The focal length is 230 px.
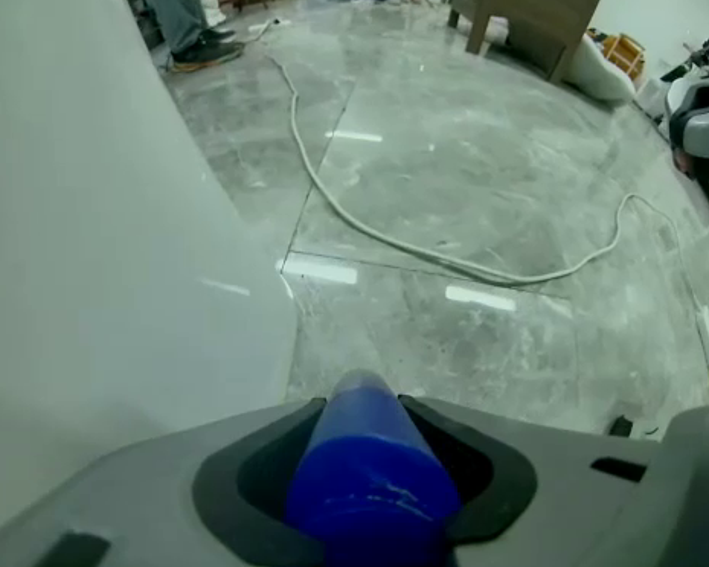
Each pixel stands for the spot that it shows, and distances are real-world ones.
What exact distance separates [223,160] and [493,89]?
2.540ft

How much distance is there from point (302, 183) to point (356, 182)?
79mm

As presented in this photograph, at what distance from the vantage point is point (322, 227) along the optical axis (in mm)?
292

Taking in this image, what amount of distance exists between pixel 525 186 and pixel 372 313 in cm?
36.5

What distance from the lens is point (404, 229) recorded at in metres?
0.294

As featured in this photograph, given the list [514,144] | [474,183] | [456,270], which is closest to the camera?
[456,270]

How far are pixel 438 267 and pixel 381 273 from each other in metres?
0.071

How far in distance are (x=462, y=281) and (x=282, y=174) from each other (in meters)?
0.301

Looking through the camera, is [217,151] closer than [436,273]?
No

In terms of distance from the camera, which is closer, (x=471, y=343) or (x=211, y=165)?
(x=471, y=343)

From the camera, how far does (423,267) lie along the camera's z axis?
0.898 feet

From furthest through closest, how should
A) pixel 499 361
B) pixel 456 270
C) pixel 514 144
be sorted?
pixel 514 144 → pixel 456 270 → pixel 499 361

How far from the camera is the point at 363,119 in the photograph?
1.291ft

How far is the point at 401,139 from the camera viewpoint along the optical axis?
37.0 centimetres

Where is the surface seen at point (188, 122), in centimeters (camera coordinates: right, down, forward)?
(-39.2, -38.1, 41.0)

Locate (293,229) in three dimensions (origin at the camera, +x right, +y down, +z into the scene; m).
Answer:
(-0.079, -0.071, 0.291)

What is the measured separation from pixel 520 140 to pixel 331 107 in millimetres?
422

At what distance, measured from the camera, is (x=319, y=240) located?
285 mm

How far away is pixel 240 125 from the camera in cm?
38.9

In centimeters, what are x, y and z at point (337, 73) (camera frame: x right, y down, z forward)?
(-4.5, -55.8, 48.9)

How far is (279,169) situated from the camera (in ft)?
1.094

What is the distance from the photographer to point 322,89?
448 millimetres

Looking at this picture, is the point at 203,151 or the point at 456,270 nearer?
the point at 456,270
